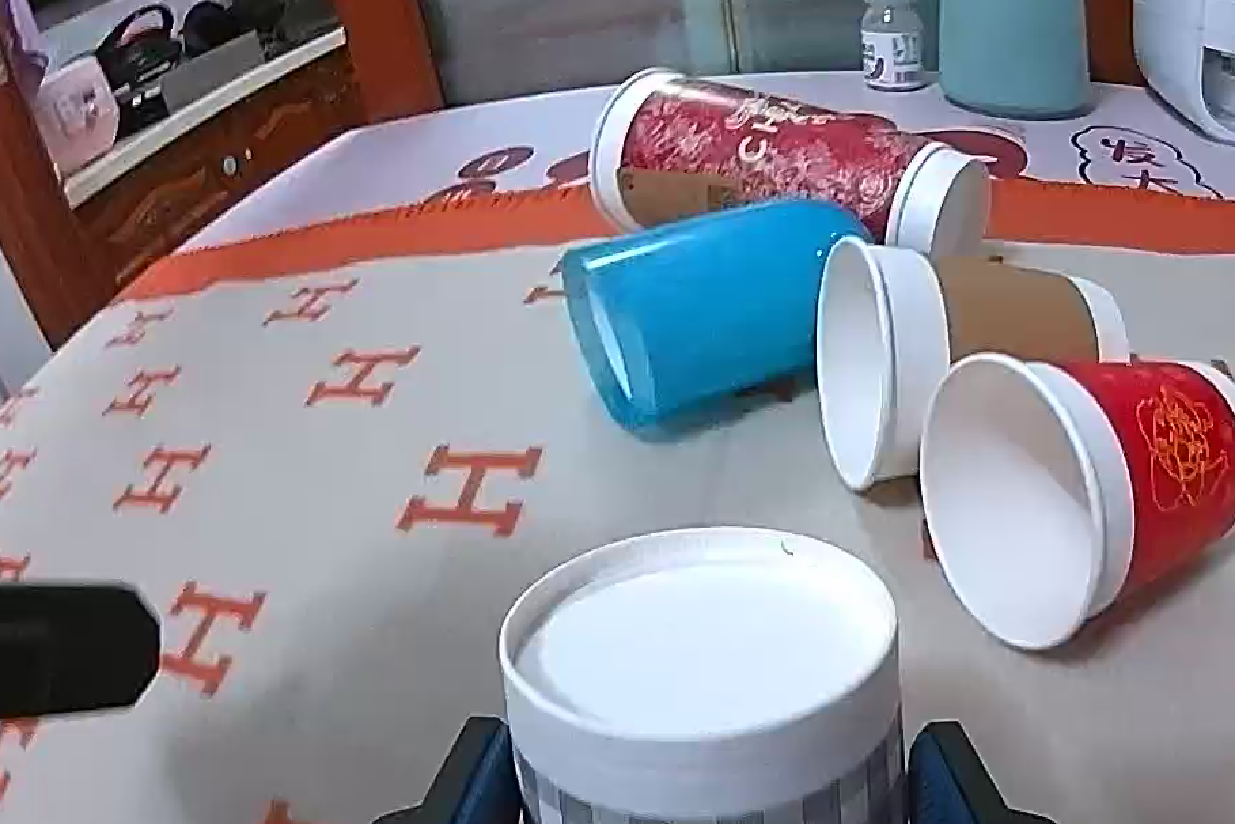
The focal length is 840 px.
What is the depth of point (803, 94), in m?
0.60
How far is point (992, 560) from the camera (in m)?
0.21
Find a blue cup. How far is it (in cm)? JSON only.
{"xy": [696, 312], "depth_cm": 26.3}
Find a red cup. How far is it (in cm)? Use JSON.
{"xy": [1126, 495], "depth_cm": 16.8}
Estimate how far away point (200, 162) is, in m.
1.33
